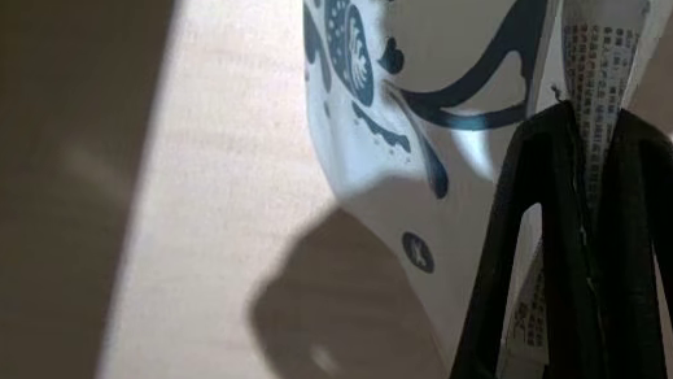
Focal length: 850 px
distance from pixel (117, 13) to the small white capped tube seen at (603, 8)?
167 millimetres
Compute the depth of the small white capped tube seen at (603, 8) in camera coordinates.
112 millimetres
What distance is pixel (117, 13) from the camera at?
247 millimetres
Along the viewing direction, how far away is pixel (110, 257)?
261 millimetres
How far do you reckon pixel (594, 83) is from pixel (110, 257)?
181 millimetres
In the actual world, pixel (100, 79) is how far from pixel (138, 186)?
31 millimetres
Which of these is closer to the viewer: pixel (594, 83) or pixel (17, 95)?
pixel (594, 83)
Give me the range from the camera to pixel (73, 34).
252 millimetres
